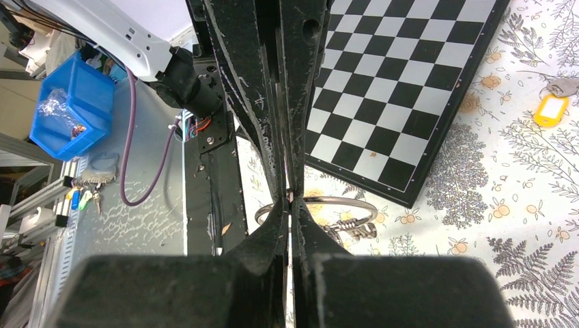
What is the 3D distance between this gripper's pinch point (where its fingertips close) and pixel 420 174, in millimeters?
254

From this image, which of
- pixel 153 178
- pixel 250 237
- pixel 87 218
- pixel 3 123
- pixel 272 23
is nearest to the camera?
pixel 250 237

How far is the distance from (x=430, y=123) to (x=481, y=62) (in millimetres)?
114

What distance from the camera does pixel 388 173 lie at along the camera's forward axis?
14.57 inches

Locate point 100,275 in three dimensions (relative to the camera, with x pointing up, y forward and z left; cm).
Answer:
(-1.2, 3.2, 2.1)

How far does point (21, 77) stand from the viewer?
7.808 ft

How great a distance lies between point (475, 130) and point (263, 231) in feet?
1.169

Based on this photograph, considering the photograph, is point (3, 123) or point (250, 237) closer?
point (250, 237)

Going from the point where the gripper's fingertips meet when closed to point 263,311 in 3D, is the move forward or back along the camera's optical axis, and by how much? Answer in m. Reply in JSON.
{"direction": "back", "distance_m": 0.096}

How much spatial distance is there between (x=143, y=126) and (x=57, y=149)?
0.854 feet

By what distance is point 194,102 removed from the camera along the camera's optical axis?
545 mm

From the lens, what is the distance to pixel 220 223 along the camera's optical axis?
489 millimetres

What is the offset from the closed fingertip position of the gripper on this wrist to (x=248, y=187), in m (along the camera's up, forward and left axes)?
(-0.015, 0.341, 0.071)

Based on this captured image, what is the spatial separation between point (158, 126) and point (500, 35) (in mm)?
653

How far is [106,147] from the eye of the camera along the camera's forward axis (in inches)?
29.46

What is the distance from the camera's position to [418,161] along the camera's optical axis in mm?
357

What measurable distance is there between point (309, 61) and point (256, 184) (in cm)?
37.0

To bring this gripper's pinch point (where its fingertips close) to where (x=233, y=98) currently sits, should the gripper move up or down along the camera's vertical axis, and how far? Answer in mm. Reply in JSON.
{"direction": "up", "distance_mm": 59}

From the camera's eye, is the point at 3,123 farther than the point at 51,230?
Yes

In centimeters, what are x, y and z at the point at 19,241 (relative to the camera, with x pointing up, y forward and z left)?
(-19.4, 76.5, 71.4)

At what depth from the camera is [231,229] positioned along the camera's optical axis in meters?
0.476

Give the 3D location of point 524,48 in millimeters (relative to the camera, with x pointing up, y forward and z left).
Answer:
(149, 366, -291)

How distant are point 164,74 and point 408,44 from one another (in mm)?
375

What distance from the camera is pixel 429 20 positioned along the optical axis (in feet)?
1.376

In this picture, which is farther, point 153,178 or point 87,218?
point 87,218

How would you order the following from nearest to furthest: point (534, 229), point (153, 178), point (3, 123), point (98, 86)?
1. point (534, 229)
2. point (153, 178)
3. point (98, 86)
4. point (3, 123)

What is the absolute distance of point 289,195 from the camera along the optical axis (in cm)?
14.4
